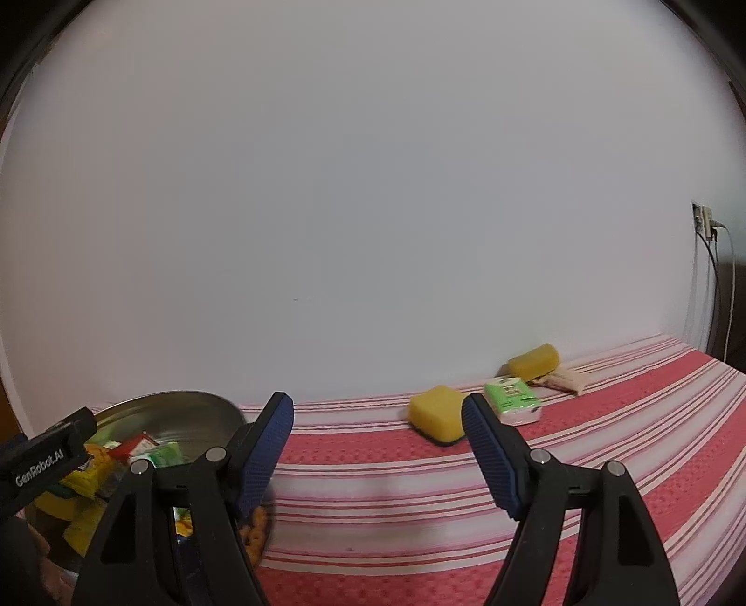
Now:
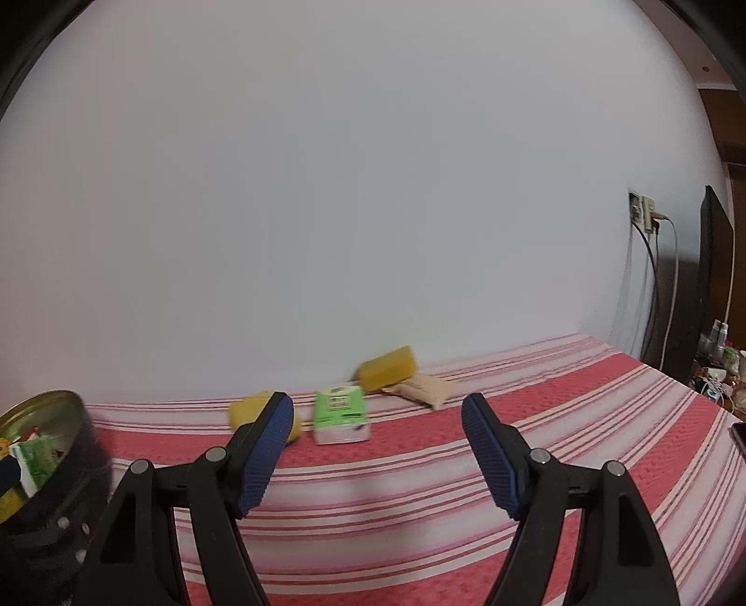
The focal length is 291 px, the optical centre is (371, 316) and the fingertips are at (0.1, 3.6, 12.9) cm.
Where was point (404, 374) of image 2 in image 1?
[549, 367]
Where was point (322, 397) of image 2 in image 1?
[494, 388]
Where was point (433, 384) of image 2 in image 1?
[572, 375]
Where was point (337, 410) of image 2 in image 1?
[514, 396]
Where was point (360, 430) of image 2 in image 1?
[534, 413]
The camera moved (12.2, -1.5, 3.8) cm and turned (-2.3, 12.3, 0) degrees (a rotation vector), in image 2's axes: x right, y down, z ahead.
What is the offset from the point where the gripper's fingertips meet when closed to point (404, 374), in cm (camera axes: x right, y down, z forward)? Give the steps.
In image 1: (549, 367)
Lens distortion: too large to triangulate
Estimated depth ≈ 33.6 cm
Right of the camera = (x − centre x) × depth / focal length = (404 − 371) × 33.6 / 291 = 3.8 cm
Down from the camera = (y − centre y) × depth / focal length = (374 − 316) × 33.6 / 291 = 6.7 cm
Offset = (right, down, depth) − fingertips = (3.8, 6.7, 33.6) − (0.1, 3.6, 12.9) = (3.7, 3.1, 20.7) cm
Between the fingers? no
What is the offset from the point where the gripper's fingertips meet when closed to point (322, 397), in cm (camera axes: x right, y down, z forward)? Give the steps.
In image 1: (494, 388)
Lens distortion: too large to triangulate
Estimated depth ≈ 29.0 cm
Right of the camera ≈ -5.1 cm
Down from the camera ≈ 8.4 cm
Offset = (right, down, depth) − fingertips = (-5.1, 8.4, 29.0) − (0.1, 3.6, 12.9) = (-5.2, 4.8, 16.1) cm
Between the fingers? no
